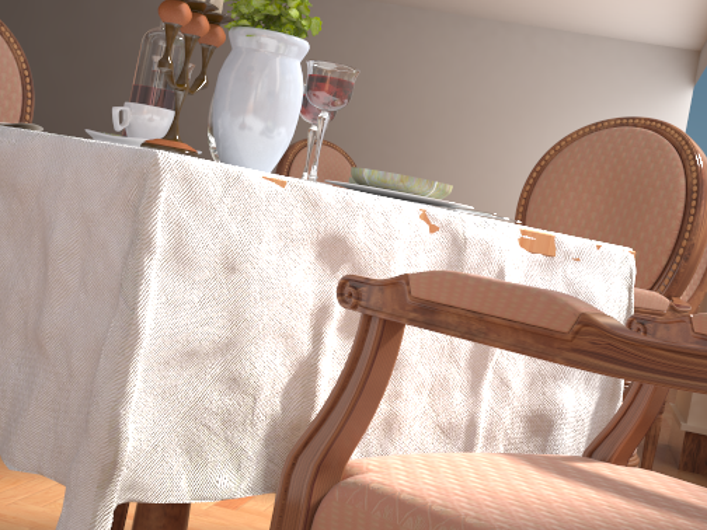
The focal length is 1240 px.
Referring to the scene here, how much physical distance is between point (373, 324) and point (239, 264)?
143mm

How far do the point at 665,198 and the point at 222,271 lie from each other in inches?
48.0

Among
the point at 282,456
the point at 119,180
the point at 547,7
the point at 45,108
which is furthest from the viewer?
the point at 45,108

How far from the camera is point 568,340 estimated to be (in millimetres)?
924

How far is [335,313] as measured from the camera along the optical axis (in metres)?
1.23

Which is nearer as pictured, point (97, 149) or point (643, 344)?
point (643, 344)

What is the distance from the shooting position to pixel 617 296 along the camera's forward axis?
1.57m

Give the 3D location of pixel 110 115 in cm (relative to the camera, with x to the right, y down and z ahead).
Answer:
(-391, -240, 1993)

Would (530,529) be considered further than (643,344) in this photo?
Yes

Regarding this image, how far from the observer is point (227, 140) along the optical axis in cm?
151

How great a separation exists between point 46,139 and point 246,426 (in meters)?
0.33

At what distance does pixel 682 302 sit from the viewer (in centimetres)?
209

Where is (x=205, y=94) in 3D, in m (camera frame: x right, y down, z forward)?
(-2.34, -2.70, 19.63)

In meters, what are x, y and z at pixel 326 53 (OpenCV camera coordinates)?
(-0.43, -3.29, 19.26)

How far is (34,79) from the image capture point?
2017 centimetres

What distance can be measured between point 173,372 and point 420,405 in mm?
338

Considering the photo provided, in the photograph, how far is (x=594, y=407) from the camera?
1.58 metres

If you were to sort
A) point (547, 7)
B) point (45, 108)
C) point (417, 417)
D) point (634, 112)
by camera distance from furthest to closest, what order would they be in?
1. point (45, 108)
2. point (634, 112)
3. point (547, 7)
4. point (417, 417)

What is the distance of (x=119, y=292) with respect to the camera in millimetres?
1062

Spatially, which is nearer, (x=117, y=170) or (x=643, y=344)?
(x=643, y=344)

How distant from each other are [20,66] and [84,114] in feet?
59.6

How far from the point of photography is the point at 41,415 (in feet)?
3.71

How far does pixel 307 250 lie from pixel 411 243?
0.47ft
